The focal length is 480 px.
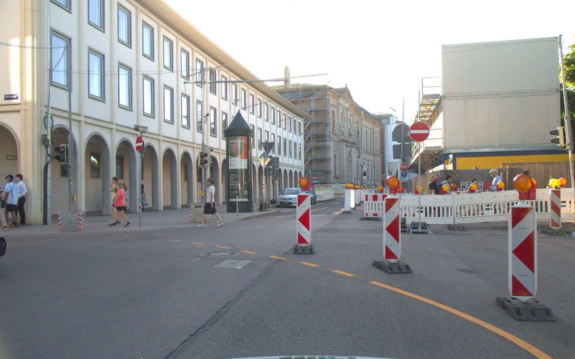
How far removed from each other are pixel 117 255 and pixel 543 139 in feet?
78.1

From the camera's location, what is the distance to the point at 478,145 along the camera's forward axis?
86.4ft

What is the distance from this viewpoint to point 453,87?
2702cm

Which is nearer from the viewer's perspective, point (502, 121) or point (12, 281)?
point (12, 281)

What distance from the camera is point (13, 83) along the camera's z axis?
1840 cm

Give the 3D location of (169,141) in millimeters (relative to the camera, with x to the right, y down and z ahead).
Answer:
(-7570, -2084, 29961)

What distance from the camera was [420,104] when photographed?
29.6 metres

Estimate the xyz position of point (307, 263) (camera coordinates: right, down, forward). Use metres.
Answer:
(0.27, 1.51, 8.74)

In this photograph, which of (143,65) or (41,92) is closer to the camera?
(41,92)

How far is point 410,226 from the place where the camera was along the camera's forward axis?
15.0 metres

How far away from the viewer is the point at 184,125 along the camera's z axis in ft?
108

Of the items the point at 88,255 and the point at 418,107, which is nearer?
the point at 88,255

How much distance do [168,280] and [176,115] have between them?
25.0 metres

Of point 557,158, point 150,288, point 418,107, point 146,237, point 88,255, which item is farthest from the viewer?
point 418,107

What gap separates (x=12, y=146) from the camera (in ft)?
71.2

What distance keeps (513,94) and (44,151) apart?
23173 mm

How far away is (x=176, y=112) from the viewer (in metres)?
31.3

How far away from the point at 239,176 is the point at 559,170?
15321mm

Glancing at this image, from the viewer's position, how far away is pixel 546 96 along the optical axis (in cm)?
2604

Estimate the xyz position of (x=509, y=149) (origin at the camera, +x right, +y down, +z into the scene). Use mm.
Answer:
(11847, -1432, 26362)

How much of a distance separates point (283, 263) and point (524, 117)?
2194 centimetres

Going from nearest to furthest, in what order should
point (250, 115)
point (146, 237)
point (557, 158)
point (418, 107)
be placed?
1. point (146, 237)
2. point (557, 158)
3. point (418, 107)
4. point (250, 115)

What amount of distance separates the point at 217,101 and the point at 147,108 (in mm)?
10935
